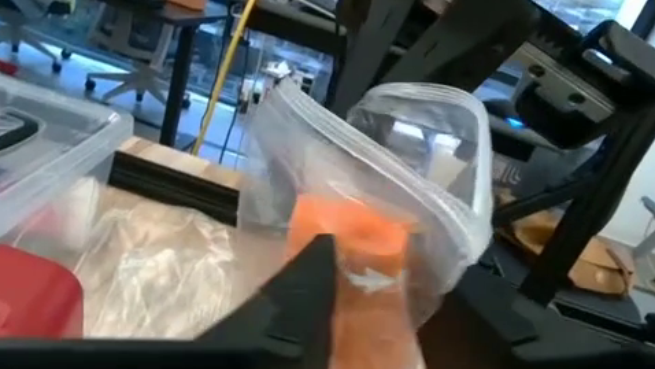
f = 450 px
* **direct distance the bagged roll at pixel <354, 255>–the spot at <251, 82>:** 3479 mm
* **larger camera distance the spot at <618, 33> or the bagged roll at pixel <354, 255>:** The spot at <618, 33>
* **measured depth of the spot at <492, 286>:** 75 mm
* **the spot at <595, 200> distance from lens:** 579 mm
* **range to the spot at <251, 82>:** 3431 mm
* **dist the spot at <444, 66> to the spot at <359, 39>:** 33 mm
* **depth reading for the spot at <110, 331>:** 385 mm
